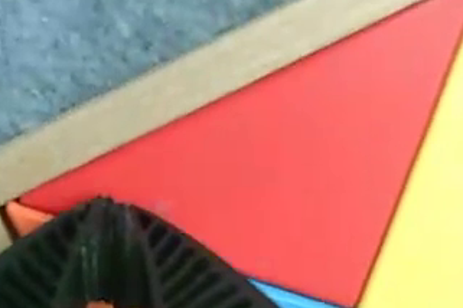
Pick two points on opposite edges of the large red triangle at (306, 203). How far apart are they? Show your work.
True span ≈ 4.7 cm
Opposite edges: (249, 86), (354, 302)
Span in the image = sqrt((354 - 249)^2 + (302 - 86)^2) = 240 px
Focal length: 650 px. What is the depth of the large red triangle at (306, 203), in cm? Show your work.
Depth = focal length * true span / span in the image = 650 * 4.7 / 240 = 12.7 cm
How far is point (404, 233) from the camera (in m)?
0.126
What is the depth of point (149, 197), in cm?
12.2
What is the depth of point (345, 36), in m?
0.121
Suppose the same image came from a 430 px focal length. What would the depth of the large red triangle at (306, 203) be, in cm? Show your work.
Depth = focal length * true span / span in the image = 430 * 4.7 / 240 = 8.4 cm
